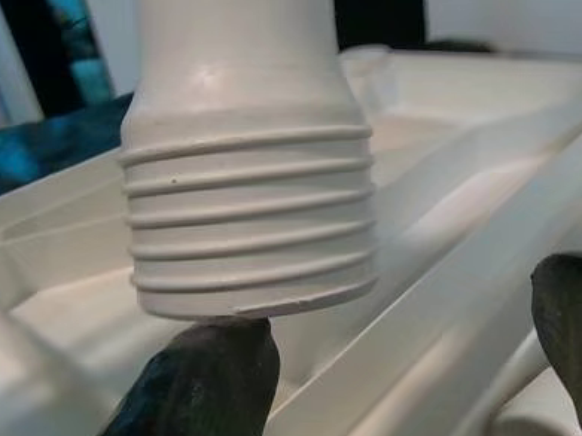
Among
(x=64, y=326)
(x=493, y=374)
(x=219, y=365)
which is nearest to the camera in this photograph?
(x=219, y=365)

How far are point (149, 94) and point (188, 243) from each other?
24 mm

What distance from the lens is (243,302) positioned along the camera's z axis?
8.6 cm

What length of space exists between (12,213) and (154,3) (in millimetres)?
245

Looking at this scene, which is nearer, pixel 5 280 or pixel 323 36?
pixel 323 36

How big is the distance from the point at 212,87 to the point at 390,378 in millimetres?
114

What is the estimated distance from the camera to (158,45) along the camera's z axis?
0.311 feet

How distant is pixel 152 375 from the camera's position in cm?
7.8

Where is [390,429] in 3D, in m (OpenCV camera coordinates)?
(0.027, 0.057, 0.159)

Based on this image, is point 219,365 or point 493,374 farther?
point 493,374

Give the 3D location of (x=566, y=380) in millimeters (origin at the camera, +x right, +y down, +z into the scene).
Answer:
(42, 25, 88)

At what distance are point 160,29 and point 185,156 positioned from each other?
2.1cm

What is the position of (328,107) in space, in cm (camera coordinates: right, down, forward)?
(0.6, -1.7, 9.1)

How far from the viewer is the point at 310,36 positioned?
3.73 inches

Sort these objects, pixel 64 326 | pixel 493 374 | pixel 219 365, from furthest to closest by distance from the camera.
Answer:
1. pixel 64 326
2. pixel 493 374
3. pixel 219 365

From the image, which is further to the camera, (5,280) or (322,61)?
(5,280)

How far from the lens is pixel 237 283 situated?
0.282 feet

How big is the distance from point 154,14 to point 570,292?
75mm

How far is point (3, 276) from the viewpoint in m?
0.295

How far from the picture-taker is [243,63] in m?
0.090

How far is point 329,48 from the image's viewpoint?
0.098 m

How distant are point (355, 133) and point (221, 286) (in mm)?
31

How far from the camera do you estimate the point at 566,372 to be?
0.087 meters
